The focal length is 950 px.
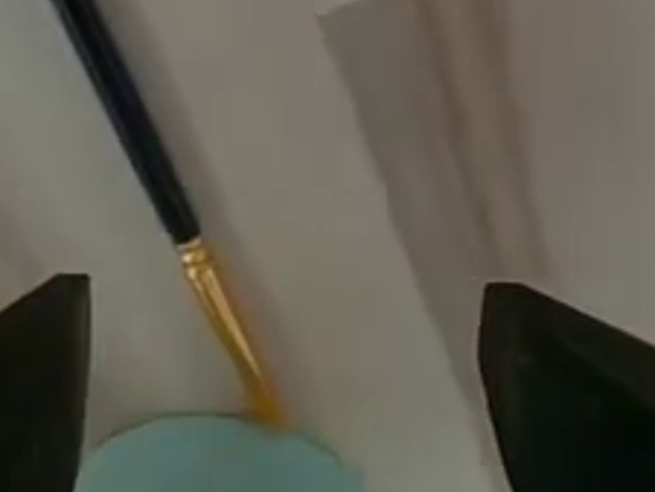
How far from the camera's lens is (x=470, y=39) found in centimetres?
12.2

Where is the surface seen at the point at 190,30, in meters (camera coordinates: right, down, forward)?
(-0.018, -0.028, 0.120)

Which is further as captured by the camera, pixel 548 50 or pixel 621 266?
pixel 621 266

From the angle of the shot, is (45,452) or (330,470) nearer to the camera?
(45,452)

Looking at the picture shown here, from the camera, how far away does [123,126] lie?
0.128 metres

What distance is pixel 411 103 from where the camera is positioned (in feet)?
0.419

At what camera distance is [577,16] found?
121 millimetres

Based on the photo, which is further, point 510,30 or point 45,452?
point 510,30

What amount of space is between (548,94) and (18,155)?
2.89 inches

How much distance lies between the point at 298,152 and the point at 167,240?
2.5cm

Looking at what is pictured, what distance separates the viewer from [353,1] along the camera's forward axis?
0.389 feet

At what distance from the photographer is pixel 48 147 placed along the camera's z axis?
130 mm

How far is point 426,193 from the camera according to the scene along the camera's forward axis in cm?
13.7

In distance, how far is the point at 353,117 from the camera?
0.129 metres

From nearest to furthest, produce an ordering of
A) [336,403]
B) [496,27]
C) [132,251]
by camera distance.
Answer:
[496,27] → [132,251] → [336,403]

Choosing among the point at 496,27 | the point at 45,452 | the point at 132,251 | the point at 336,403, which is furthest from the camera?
the point at 336,403

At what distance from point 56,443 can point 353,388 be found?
0.076m

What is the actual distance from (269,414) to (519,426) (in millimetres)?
69

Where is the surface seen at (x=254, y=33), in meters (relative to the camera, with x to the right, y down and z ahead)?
(-0.010, -0.028, 0.121)

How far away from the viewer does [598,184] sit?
0.447 ft

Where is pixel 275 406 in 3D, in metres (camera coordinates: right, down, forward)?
(-0.009, 0.027, 0.162)

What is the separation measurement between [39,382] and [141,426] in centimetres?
8.6
